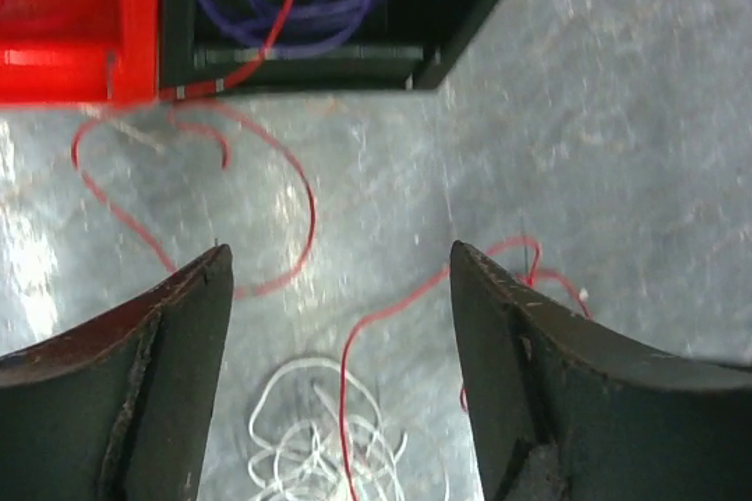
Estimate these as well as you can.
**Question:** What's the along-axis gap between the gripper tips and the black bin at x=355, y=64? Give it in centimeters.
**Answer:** 9.5 cm

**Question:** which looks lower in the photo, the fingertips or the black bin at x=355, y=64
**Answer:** the fingertips

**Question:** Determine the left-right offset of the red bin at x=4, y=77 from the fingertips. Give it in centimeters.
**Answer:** left by 10.5 cm

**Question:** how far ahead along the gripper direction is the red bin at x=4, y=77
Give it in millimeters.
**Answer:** 56 mm

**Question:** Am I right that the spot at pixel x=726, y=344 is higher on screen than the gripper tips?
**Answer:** no

